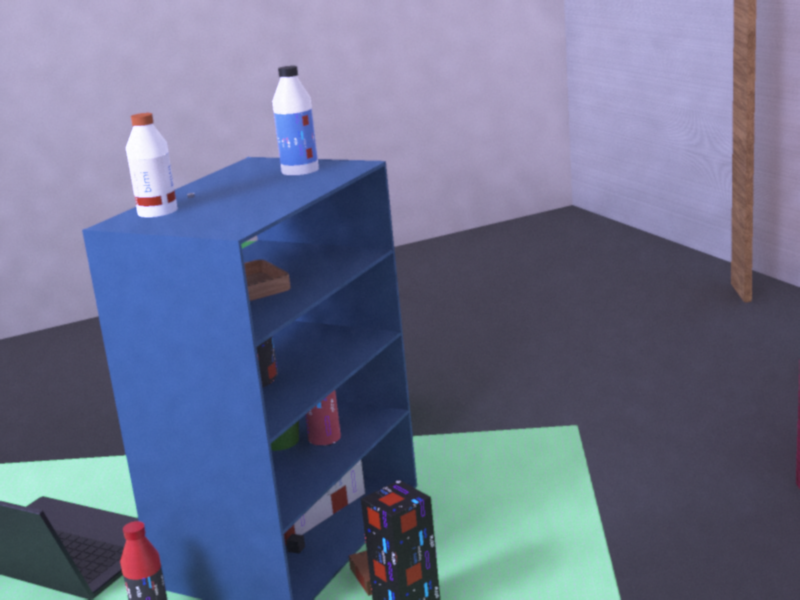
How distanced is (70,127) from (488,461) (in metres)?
3.404

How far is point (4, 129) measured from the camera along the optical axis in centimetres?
481.9

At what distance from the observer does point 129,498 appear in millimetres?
2089

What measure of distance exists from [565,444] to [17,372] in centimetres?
314.7

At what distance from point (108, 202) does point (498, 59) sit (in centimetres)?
204.9

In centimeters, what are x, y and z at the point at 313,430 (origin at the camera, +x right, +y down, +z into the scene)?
(-14.0, 21.2, 187.0)

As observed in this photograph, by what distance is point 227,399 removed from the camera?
1.598 meters

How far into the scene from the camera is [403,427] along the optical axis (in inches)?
78.62

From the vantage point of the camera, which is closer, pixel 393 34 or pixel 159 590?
pixel 159 590

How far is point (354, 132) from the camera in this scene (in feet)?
18.117

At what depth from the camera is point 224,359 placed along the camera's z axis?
1.574 meters

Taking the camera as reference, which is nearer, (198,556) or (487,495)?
(198,556)

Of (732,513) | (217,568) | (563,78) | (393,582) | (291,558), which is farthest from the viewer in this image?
(563,78)

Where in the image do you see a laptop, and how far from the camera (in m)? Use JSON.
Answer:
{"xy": [46, 553], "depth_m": 1.754}

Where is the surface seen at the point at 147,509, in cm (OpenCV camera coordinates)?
(-38.4, 31.9, 175.4)

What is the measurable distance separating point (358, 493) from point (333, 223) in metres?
0.473

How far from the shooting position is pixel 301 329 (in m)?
1.981

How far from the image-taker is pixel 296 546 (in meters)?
1.852
